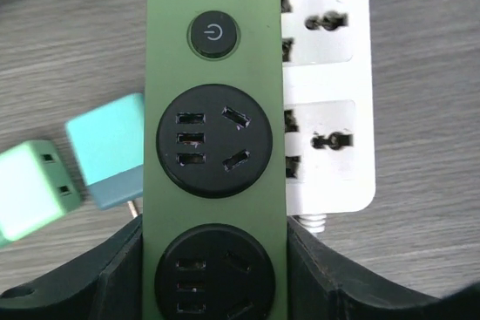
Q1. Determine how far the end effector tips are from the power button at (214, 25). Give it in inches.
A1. 2.9 in

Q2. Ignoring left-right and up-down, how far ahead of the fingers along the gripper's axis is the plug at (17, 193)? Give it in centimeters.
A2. 2.7 cm

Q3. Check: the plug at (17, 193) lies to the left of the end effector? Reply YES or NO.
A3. YES

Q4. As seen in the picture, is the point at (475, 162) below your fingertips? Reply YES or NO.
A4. NO

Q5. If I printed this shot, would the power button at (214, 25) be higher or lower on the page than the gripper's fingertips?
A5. higher

